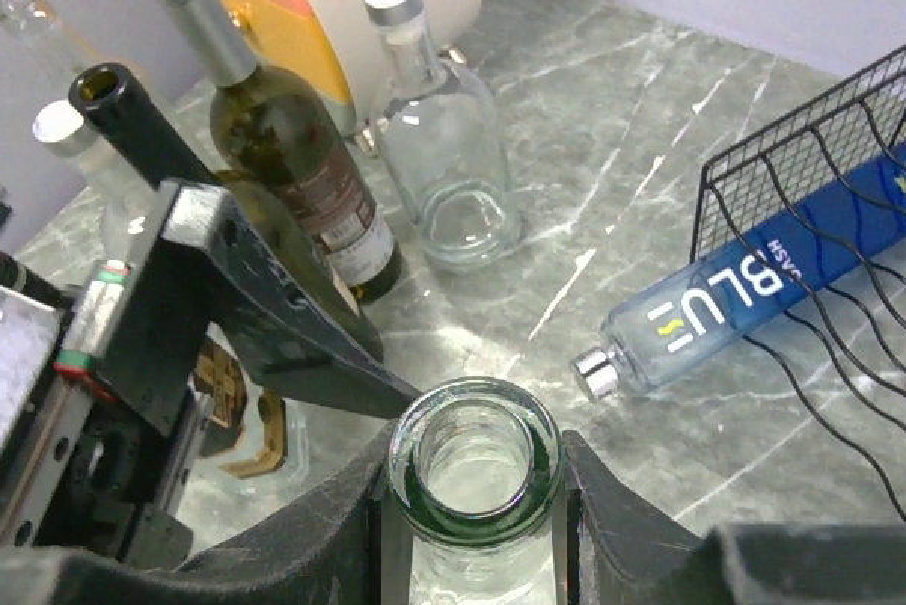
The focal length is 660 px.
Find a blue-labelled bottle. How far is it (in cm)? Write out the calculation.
Position in the image: (701, 308)
Edge pixels: (745, 234), (790, 306)
Apparent span = √((790 - 745)² + (306 - 234)²) = 85 px
True span ≈ 5.7 cm
Depth = focal length × true span / apparent span = 660 × 5.7 / 85 = 44.3 cm
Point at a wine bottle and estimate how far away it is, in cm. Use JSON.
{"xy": [110, 98], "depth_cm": 27.9}
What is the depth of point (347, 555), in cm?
8.6
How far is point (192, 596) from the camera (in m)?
0.046
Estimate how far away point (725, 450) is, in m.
0.469
